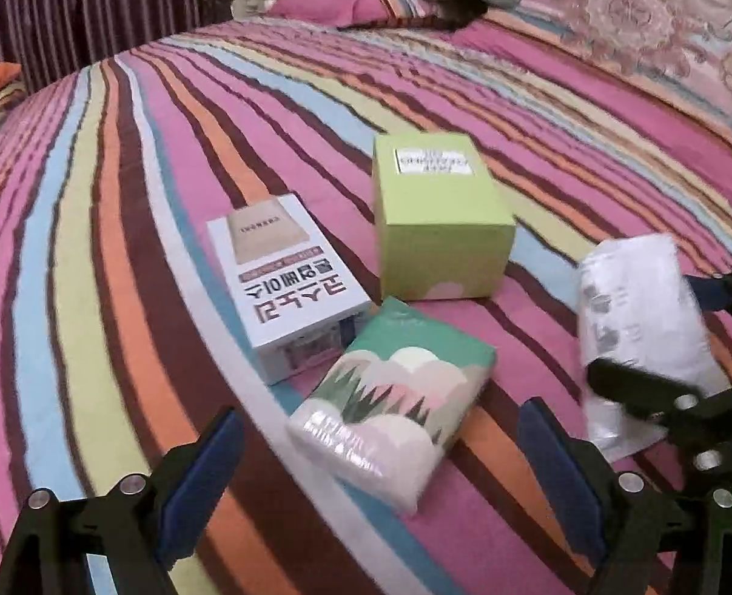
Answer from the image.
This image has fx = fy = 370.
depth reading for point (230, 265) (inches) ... 5.6
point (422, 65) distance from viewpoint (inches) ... 17.9
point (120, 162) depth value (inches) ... 10.1
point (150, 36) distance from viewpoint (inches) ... 62.2
